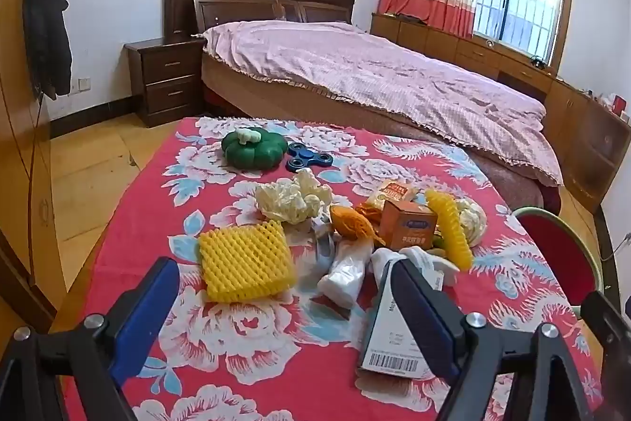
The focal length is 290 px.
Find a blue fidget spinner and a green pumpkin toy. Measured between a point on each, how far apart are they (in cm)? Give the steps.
Blue fidget spinner: pixel (307, 157), depth ≈ 42.0 cm
Green pumpkin toy: pixel (253, 148), depth ≈ 39.2 cm
Difference across the image ≈ 7.5 cm
Depth difference = 42.0 - 39.2 = 2.8 cm
Distance = √(difference across the image² + depth difference²) = √(7.5² + 2.8²) = 8.0 cm
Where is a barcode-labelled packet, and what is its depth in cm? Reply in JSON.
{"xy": [392, 336], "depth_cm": 18.7}
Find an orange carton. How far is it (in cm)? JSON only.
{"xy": [408, 225], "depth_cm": 25.3}
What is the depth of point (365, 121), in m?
1.000
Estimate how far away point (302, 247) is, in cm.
28.9
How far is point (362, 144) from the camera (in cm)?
49.4
